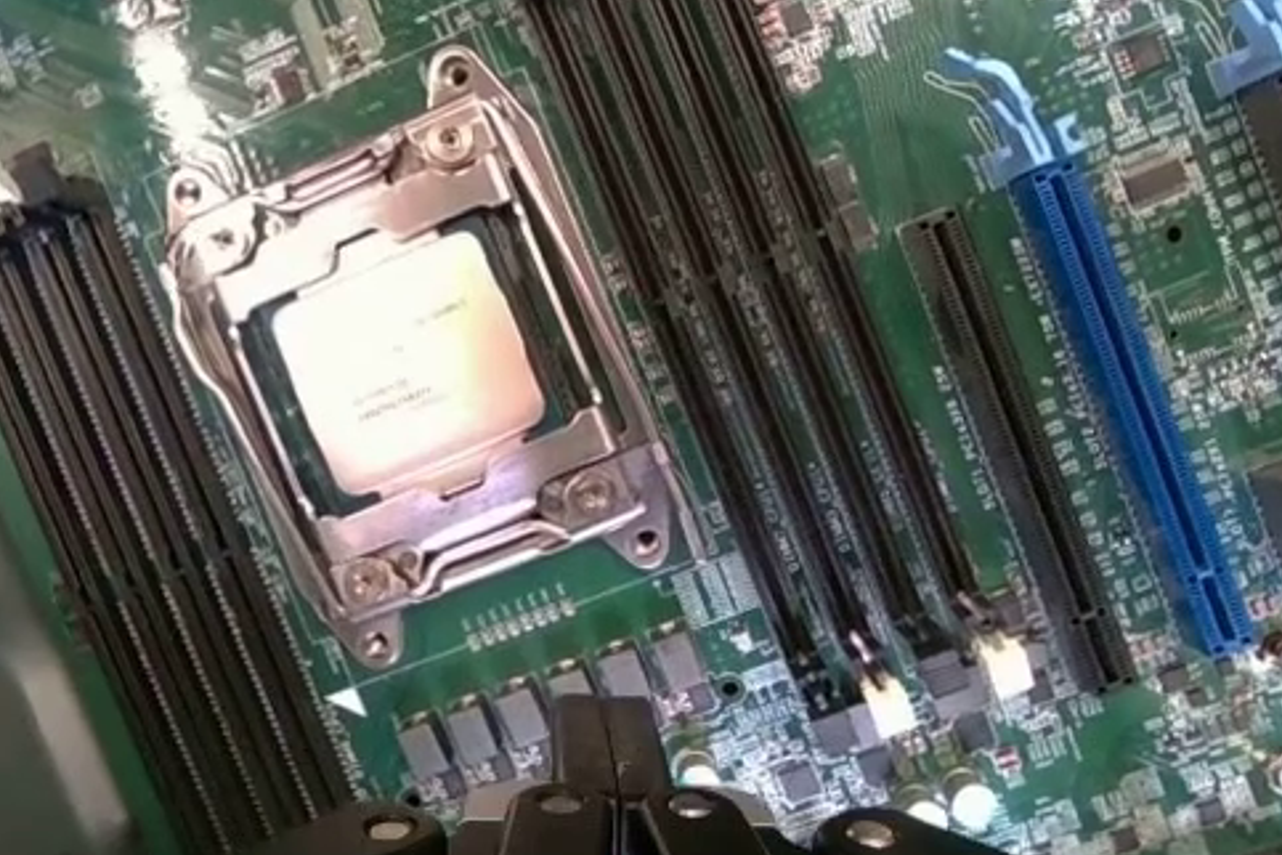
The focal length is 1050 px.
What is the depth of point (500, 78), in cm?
19.2
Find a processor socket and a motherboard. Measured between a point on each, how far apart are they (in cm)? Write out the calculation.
Processor socket: at (399, 327), depth ≈ 19.1 cm
Motherboard: at (728, 256), depth ≈ 18.7 cm
Difference across the image ≈ 6.1 cm
Depth difference = 19.1 - 18.7 = 0.4 cm
Distance = sqrt(difference across the image^2 + depth difference^2) = sqrt(6.1^2 + 0.4^2) = 6.1 cm
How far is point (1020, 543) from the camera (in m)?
0.188
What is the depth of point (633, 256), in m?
0.189
